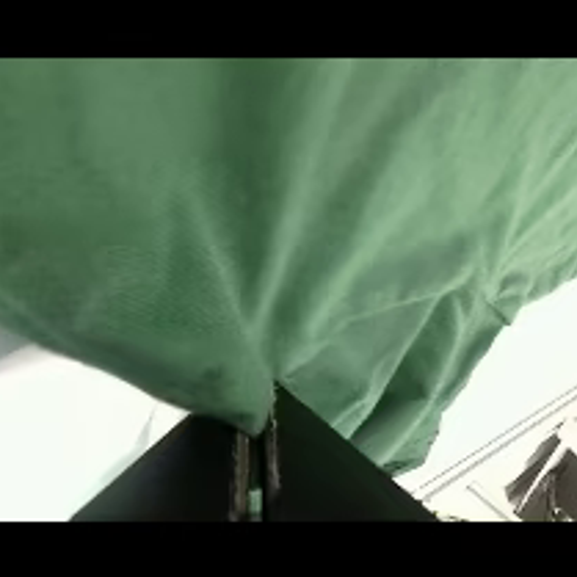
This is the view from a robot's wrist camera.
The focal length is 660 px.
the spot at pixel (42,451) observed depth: 159 mm.
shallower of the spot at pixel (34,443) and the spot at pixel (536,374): The spot at pixel (34,443).
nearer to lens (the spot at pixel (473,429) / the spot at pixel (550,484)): The spot at pixel (473,429).
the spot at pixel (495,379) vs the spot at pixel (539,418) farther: The spot at pixel (539,418).
